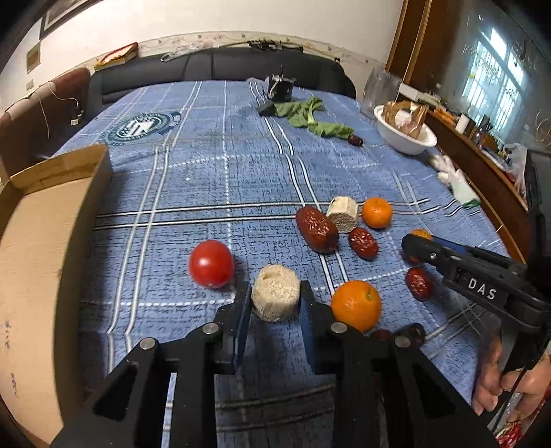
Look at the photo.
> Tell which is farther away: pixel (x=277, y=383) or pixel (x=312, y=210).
Pixel (x=312, y=210)
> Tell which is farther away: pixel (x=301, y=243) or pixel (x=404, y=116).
Pixel (x=404, y=116)
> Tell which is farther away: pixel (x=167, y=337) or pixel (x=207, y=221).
Pixel (x=207, y=221)
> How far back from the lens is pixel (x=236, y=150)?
9.8in
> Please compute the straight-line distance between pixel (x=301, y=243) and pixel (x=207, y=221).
3.2in
